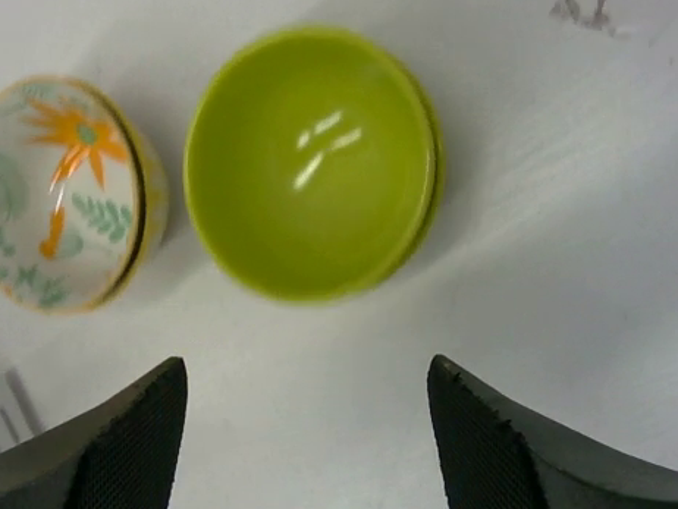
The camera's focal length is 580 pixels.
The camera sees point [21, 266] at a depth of 31.5 cm.
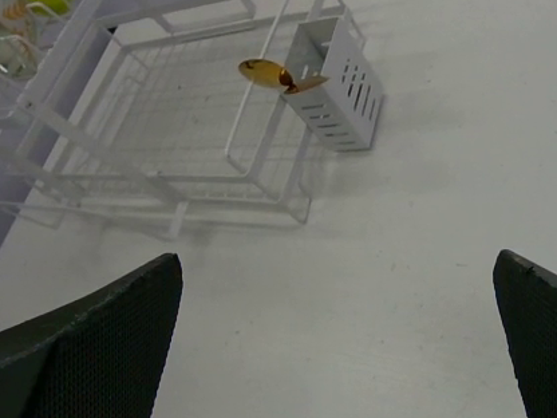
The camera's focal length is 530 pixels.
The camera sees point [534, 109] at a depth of 46.8 cm.
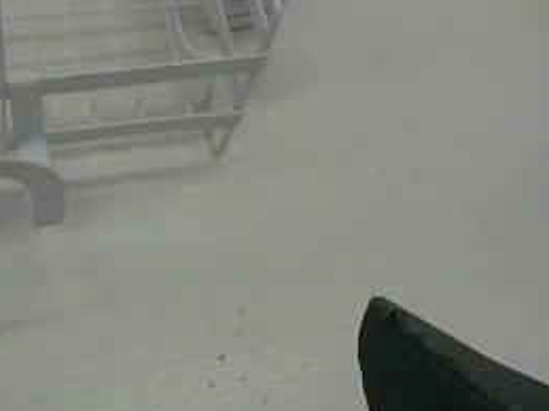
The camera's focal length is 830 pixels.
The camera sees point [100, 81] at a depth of 38.7 cm.
